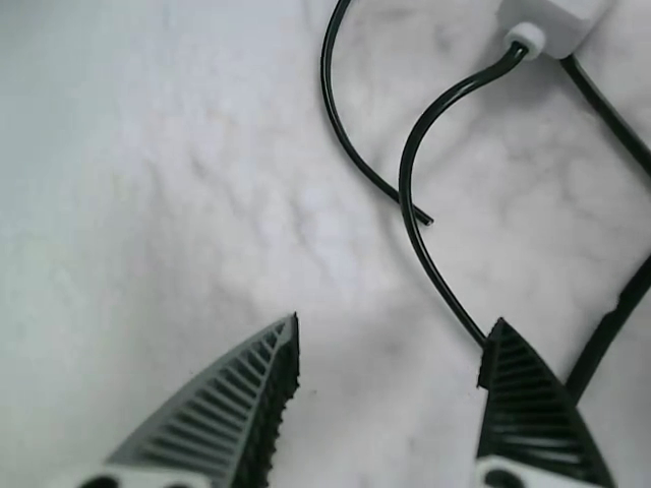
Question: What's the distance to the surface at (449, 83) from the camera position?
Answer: Close to 16.9 cm.

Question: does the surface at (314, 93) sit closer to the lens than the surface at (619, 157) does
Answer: nope

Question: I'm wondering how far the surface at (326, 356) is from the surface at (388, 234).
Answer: About 5.0 cm, straight-line.

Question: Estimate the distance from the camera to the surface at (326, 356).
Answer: Estimated at 16.6 cm.

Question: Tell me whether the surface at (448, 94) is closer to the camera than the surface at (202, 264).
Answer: yep

